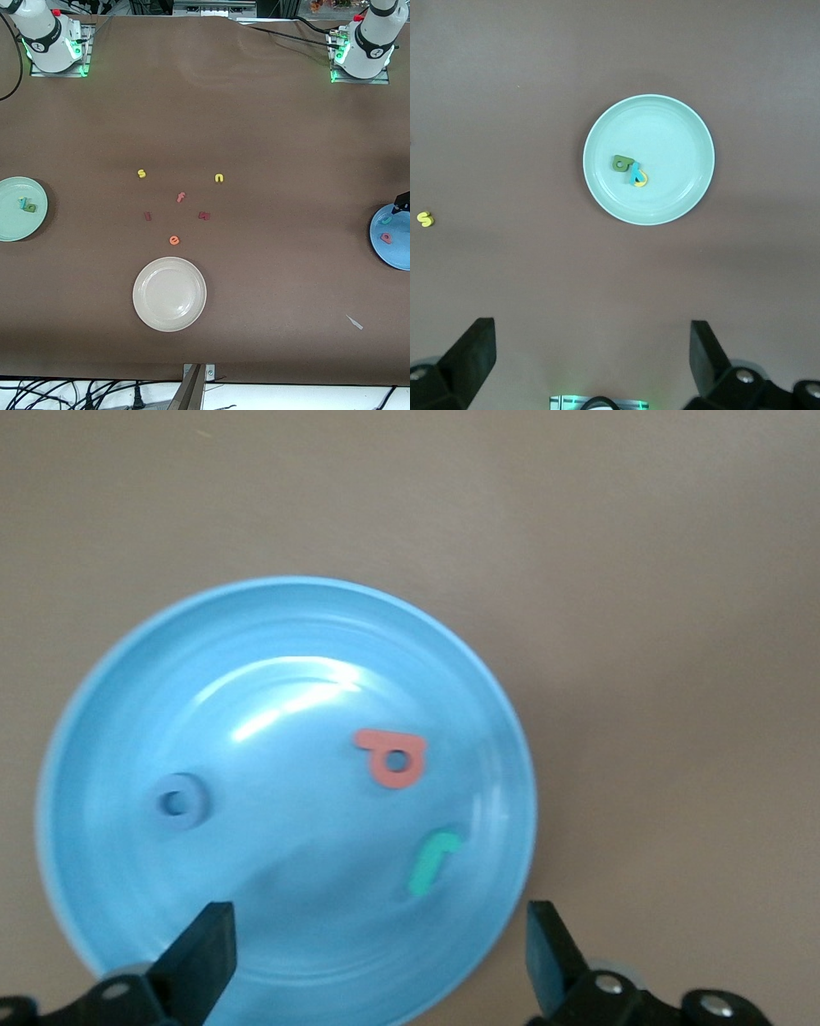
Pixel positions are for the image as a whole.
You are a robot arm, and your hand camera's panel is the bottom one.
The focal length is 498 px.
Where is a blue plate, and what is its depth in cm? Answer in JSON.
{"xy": [282, 667], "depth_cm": 21.8}
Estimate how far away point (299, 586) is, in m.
0.207
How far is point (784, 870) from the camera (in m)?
0.269
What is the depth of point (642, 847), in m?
0.255
